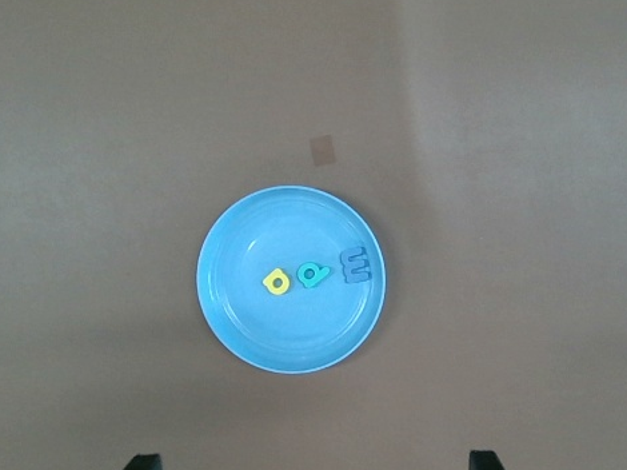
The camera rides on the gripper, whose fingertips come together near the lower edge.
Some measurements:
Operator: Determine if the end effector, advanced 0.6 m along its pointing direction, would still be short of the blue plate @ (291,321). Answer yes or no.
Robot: no
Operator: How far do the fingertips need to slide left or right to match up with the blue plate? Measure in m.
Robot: 0.055 m left
